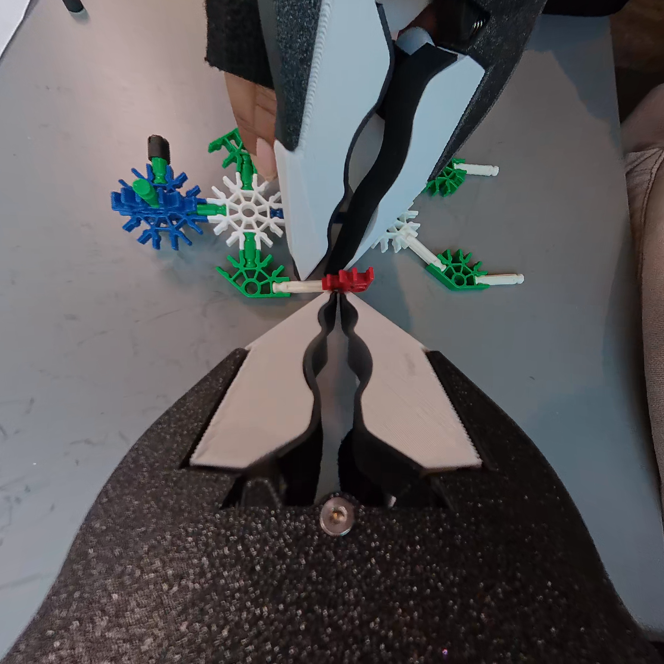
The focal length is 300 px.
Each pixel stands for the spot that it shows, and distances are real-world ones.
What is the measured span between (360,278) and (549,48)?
0.26m

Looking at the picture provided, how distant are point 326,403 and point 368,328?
0.06m

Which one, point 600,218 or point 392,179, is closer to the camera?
point 392,179

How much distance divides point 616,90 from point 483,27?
242 mm

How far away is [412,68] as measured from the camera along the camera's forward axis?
10.1 centimetres

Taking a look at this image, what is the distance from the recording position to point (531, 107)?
0.693 feet

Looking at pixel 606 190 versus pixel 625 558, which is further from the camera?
pixel 606 190

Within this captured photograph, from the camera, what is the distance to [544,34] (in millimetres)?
228

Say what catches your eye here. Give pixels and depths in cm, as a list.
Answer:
- grey desk (81, 335): 14.4 cm
- short white rod (298, 286): 15.5 cm
- red connector (346, 279): 14.4 cm
- green connector (253, 279): 15.0 cm
- blue snowflake connector (159, 215): 13.8 cm
- white snowflake connector (248, 212): 15.4 cm

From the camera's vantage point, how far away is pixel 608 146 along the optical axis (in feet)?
0.70

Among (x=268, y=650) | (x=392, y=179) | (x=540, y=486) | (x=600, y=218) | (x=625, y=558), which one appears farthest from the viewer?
(x=600, y=218)

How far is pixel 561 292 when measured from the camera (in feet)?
0.60

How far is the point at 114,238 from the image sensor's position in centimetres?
15.5

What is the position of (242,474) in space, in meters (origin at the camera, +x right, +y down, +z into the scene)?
(-0.019, 0.030, 0.064)

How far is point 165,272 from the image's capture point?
0.509 ft

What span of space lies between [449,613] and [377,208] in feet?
0.41

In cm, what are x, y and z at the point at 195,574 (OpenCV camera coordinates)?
(-2.0, 3.6, 4.7)

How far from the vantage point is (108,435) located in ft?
0.45
